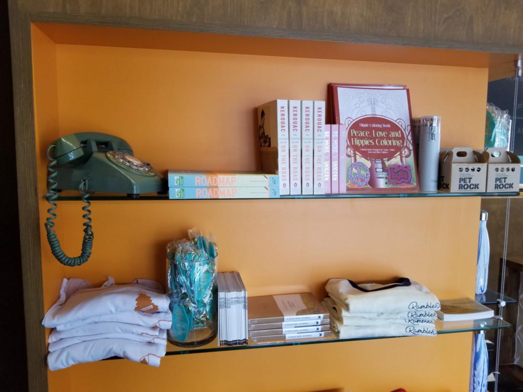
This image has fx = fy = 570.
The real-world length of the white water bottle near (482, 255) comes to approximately 25 cm.
